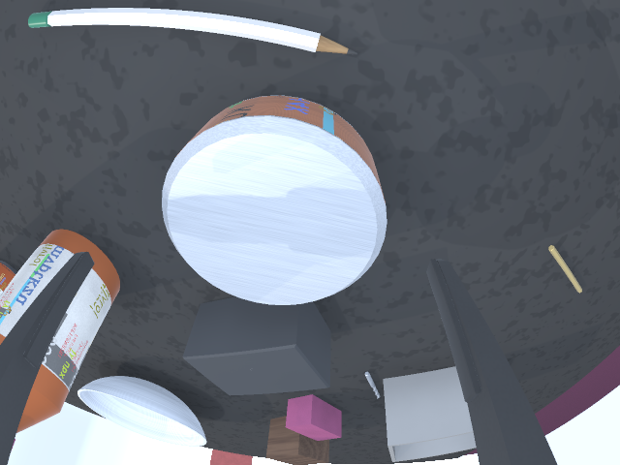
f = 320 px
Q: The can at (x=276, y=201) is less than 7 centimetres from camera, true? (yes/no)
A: no
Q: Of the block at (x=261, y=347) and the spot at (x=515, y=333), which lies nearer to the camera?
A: That's the block at (x=261, y=347).
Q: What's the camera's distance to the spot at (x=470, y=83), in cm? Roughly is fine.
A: 11 centimetres, roughly.
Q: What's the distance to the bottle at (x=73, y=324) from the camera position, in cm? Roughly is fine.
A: Approximately 14 centimetres.
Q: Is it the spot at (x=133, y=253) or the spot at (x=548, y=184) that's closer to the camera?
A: The spot at (x=548, y=184) is nearer.
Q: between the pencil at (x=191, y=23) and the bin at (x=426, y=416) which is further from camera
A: The bin lies farther out.
